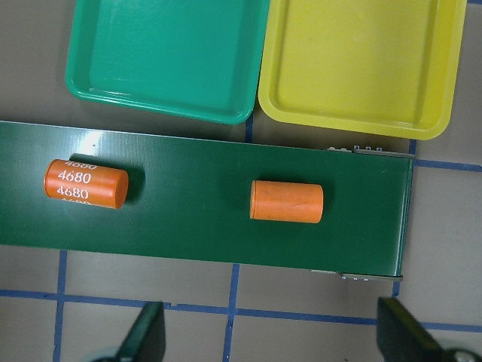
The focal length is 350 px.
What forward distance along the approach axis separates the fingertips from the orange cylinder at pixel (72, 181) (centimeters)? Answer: 24.4 centimeters
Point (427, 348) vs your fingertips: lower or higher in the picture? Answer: lower
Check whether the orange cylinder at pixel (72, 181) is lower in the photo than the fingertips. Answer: no
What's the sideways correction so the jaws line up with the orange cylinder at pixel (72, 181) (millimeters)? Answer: 207 millimeters to the left
